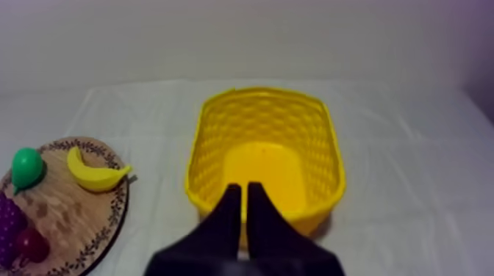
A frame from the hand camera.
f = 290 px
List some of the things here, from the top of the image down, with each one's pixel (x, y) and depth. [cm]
yellow basket: [282, 140]; 47.3 cm
green toy fruit: [28, 166]; 37.2 cm
yellow toy banana: [95, 180]; 36.8 cm
round wooden board: [79, 225]; 34.7 cm
red toy fruit: [30, 243]; 28.2 cm

